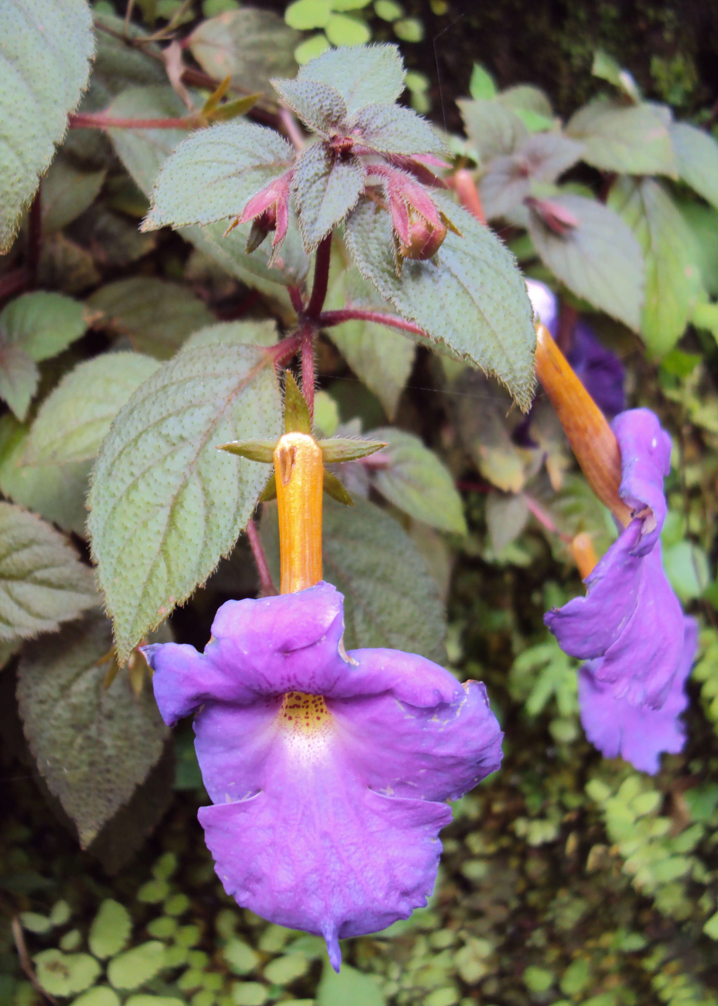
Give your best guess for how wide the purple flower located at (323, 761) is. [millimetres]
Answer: Around 36 mm.
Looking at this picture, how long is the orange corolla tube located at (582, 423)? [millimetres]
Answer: Around 28 mm.
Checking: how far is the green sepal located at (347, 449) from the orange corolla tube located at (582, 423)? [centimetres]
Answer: Around 4 cm.
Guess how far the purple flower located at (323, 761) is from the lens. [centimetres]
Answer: Around 10 cm.
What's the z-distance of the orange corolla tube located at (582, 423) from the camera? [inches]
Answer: Around 5 in.
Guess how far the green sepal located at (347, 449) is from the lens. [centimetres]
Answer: Around 10 cm.
